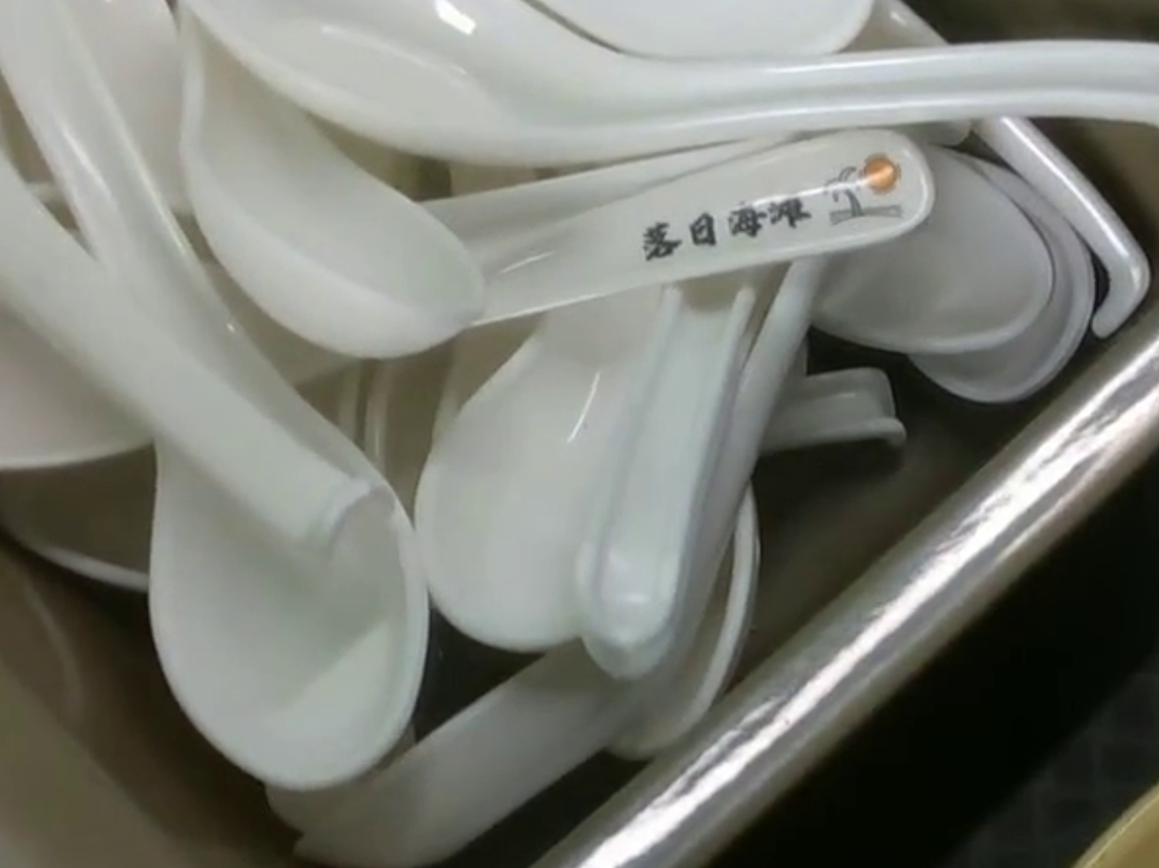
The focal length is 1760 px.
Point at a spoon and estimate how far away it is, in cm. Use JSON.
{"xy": [943, 292], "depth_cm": 31.2}
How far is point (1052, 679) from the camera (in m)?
0.32
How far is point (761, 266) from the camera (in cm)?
28.0
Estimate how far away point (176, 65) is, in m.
0.28
